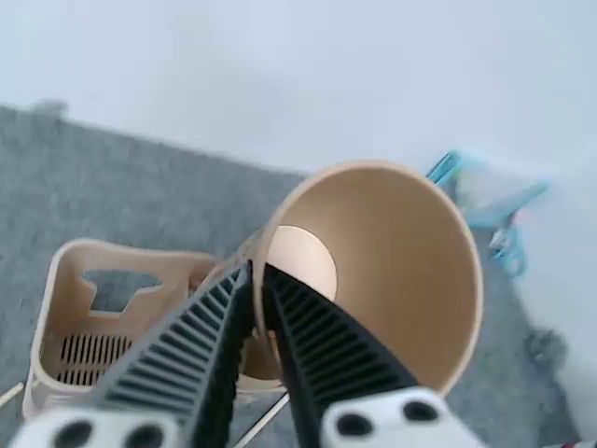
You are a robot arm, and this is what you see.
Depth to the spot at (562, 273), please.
~0.665m
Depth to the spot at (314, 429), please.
~0.076m
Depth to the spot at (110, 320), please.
~0.302m
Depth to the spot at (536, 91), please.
~0.505m
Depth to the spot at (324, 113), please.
~0.479m
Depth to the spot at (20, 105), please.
~0.408m
